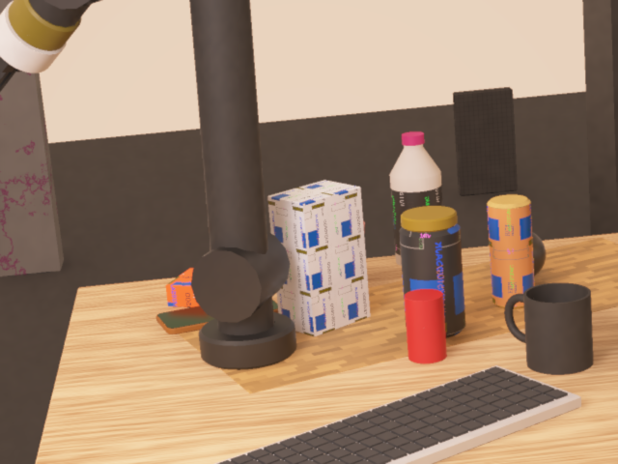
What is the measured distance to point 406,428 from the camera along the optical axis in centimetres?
151.0

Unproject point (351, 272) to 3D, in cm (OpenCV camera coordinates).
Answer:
(5.1, 4.9, 186.5)

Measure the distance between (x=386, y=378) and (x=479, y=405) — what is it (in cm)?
16.7

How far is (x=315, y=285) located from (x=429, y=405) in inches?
12.32

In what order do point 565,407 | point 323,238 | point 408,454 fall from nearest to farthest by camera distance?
point 408,454 < point 565,407 < point 323,238

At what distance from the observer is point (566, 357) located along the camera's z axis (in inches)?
65.12

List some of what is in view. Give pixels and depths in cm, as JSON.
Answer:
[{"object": "mug", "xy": [554, 328], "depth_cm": 164.6}, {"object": "jar", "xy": [435, 259], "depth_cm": 176.8}]

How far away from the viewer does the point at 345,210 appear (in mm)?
1844

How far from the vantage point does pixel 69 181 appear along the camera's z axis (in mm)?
5705

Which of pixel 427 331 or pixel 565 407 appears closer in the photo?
pixel 565 407

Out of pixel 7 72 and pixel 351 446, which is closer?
pixel 351 446

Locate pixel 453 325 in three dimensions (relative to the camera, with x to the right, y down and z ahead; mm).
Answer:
(170, 110, 1794)

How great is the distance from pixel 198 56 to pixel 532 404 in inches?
20.80

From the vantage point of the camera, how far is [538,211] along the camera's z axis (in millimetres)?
4750

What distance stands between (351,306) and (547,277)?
285 mm

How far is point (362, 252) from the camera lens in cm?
187.3

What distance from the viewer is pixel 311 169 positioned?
555.7 centimetres

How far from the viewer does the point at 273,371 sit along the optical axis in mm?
1741
